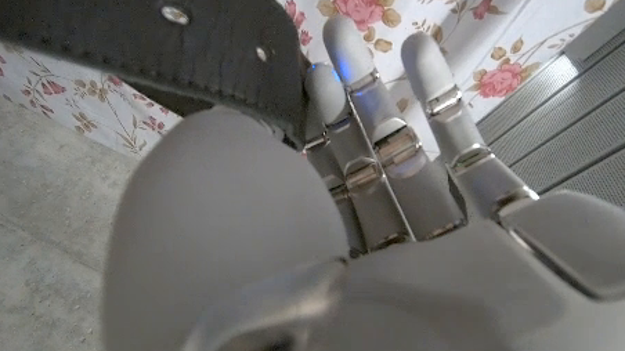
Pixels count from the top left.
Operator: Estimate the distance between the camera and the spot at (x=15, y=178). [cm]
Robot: 70.6 centimetres
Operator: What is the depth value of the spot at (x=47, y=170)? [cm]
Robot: 74.6 centimetres
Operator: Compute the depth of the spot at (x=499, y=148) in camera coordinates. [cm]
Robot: 141.2 centimetres
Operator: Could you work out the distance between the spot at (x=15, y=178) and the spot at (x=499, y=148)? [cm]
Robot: 169.6 centimetres
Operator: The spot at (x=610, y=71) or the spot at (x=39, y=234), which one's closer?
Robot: the spot at (x=39, y=234)
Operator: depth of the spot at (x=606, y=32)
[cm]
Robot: 117.7 centimetres
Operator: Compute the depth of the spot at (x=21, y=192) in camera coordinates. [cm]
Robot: 69.8 centimetres
